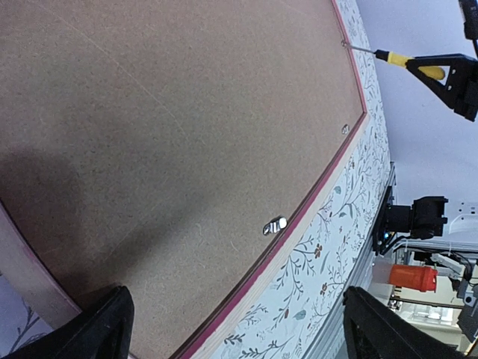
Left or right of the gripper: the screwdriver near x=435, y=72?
right
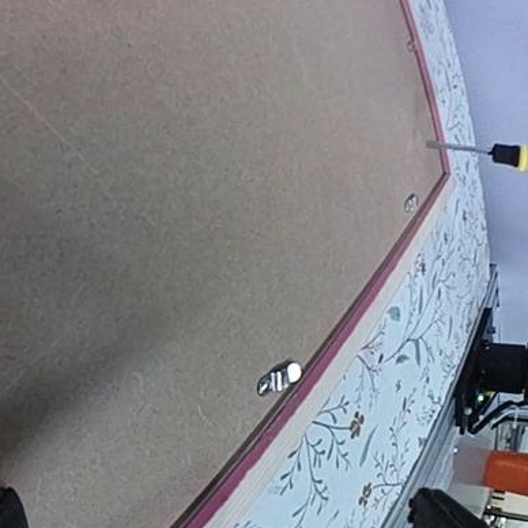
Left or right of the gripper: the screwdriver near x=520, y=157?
right
